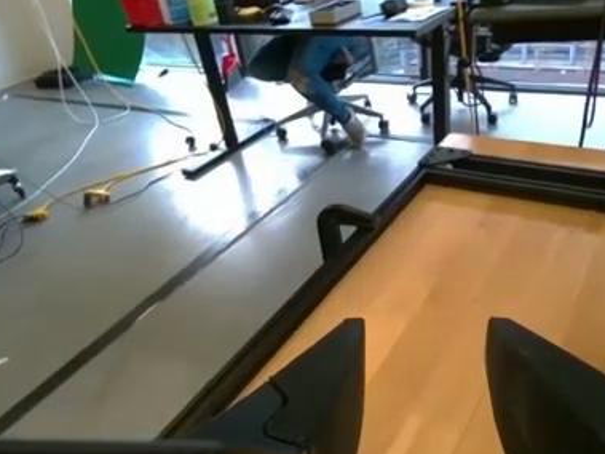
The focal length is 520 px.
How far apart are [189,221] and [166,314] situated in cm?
74.0

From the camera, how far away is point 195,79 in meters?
4.967

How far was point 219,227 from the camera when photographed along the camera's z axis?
8.573ft

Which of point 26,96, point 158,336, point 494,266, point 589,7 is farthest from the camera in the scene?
point 26,96

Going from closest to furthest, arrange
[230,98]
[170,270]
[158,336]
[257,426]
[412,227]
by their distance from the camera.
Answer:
[257,426]
[412,227]
[158,336]
[170,270]
[230,98]

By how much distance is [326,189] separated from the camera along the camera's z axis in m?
2.787

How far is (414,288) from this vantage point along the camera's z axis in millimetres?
550

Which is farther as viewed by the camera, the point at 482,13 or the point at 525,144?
the point at 482,13

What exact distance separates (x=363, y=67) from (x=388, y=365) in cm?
290.1

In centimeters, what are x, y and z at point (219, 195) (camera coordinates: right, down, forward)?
(-44.0, -16.5, 291.4)

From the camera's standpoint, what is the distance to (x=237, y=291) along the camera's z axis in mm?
2133

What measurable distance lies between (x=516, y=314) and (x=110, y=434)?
1.468 meters

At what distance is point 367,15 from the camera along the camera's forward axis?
2.143m

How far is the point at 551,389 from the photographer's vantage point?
7.1cm

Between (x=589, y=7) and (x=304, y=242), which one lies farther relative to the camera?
(x=304, y=242)

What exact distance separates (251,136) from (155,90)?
1.770 metres

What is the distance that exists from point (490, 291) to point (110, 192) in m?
2.966

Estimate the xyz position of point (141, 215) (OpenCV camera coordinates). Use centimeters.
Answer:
(-83.9, -5.8, 287.2)

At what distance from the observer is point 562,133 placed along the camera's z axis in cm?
277.1

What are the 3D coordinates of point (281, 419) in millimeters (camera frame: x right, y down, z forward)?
(-2, 24, 63)

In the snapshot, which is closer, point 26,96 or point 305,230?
point 305,230

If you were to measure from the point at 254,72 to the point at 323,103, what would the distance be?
524 millimetres

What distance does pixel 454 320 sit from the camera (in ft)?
1.623
